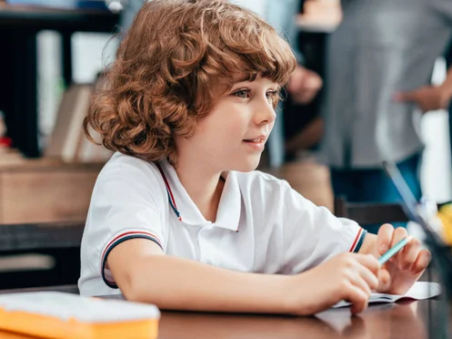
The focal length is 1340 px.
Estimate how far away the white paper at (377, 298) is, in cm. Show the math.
Opposite edges: (336, 303), (440, 292)
Actual size ≈ 11.3 cm
Size in pixels = sqrt((440 - 336)^2 + (303 - 292)^2) = 105 px
Distance = focal length * actual size / size in pixels = 1340 * 11.3 / 105 = 144.2 cm
